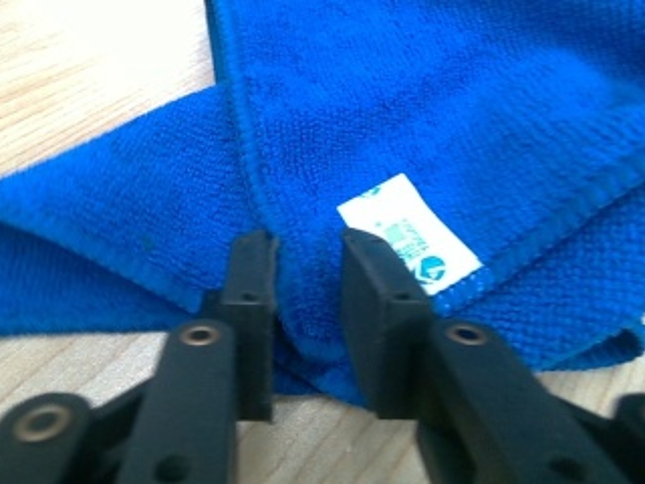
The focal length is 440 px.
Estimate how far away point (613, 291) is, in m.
0.083
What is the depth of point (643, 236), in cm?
8.4
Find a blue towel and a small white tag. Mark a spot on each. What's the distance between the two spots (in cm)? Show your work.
Blue towel: at (504, 99), depth ≈ 11.8 cm
Small white tag: at (390, 212), depth ≈ 10.3 cm
Difference across the image ≈ 4.8 cm
Depth difference = 11.8 − 10.3 = 1.5 cm
Total distance = √(difference across the image² + depth difference²) = √(4.8² + 1.5²) = 5.0 cm
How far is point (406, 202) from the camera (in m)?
0.104
